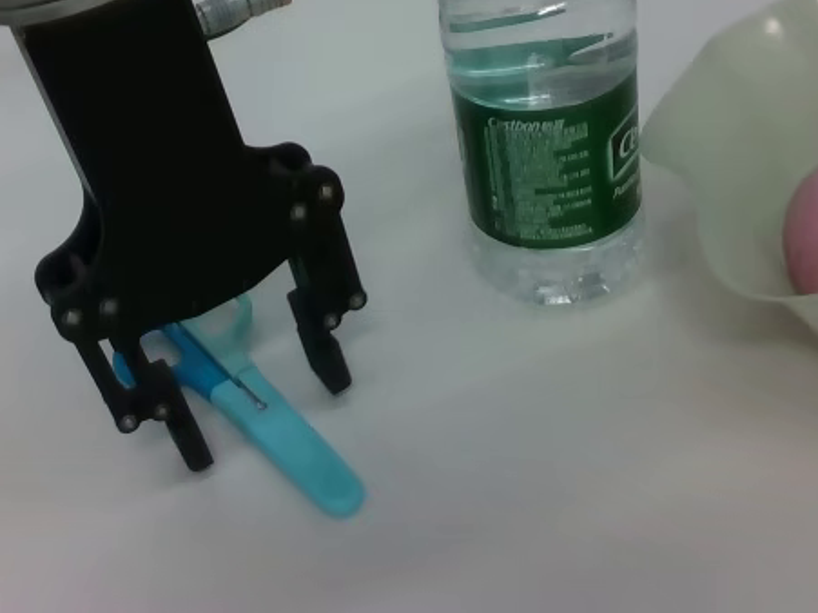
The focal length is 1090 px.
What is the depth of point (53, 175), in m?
0.514
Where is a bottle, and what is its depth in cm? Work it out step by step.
Pixel: (545, 51)
Endpoints: (439, 29), (635, 19)
Size in the image = √((635 − 439)² + (29 − 19)²) = 196 px
Physical size ≈ 5.8 cm
Distance from the camera = focal length × physical size ÷ size in the image = 1090 × 5.8 ÷ 196 = 32.3 cm
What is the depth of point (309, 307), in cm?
33.0
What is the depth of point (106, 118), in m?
0.260
